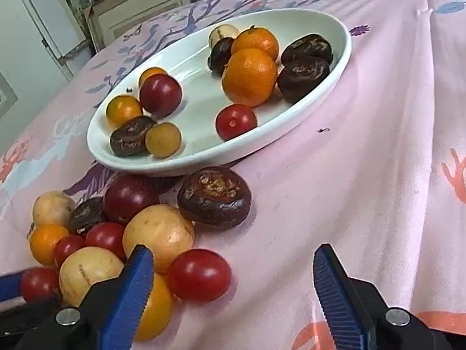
For a two-finger grasp, how wide is the red tomato at (200,275)? Roughly is fine.
33 millimetres
Of the red tomato at (200,275) and the white plate, which lies nearer to the camera?
The red tomato
Q: distance between the white plate at (185,58) and the red tomato at (200,275)? Roughly is fine.
303 millimetres
